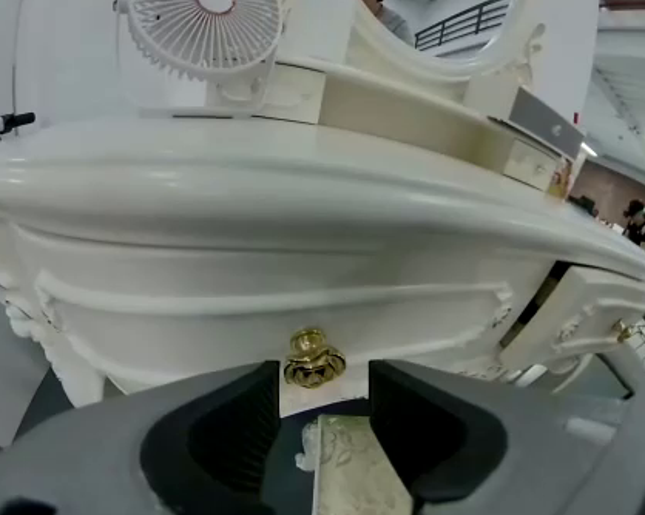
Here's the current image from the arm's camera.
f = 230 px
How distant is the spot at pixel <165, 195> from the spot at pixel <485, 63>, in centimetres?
63.7
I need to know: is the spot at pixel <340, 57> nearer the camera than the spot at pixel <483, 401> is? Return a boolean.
false
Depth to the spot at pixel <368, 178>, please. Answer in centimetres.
7.5
